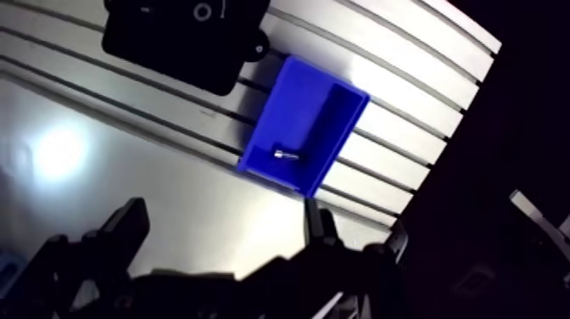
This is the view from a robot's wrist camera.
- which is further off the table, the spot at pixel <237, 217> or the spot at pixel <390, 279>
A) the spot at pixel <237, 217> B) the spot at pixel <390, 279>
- B) the spot at pixel <390, 279>
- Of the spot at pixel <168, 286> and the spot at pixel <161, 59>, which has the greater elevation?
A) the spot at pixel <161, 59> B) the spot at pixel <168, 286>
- B) the spot at pixel <168, 286>
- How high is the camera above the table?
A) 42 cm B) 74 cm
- A) 42 cm
